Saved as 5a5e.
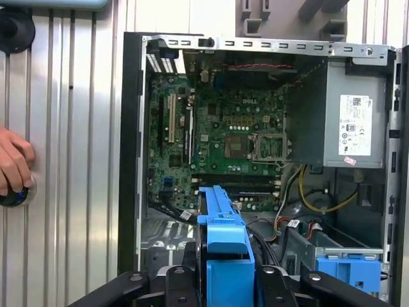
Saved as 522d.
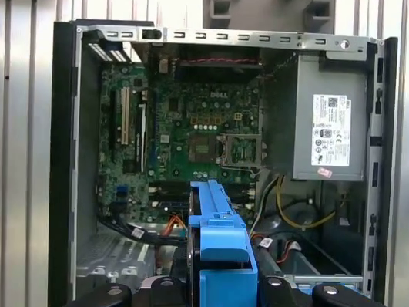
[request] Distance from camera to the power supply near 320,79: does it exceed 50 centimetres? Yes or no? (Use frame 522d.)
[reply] no
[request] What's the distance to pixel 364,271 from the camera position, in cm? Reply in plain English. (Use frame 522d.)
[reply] Roughly 34.0 centimetres.
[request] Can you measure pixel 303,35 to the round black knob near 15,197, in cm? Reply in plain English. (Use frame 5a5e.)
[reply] I get 60.5 centimetres.
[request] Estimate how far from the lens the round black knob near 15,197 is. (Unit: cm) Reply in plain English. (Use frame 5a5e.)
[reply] That's 44.3 centimetres.
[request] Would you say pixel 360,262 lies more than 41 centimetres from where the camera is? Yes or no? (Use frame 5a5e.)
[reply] no
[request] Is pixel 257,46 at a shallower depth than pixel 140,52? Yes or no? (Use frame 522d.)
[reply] yes
